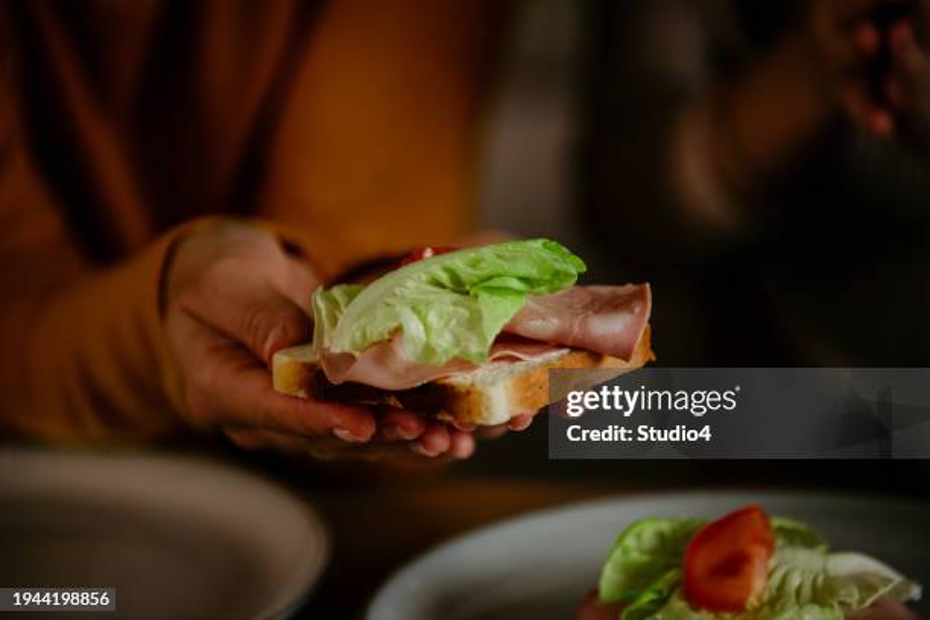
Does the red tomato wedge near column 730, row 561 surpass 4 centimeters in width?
Nope.
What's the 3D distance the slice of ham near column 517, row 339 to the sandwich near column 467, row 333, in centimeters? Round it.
4 centimeters.
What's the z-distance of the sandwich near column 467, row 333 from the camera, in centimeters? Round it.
45 centimeters.
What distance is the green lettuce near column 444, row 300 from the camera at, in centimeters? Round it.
46 centimeters.
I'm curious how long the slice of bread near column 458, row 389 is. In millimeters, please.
124 millimeters.
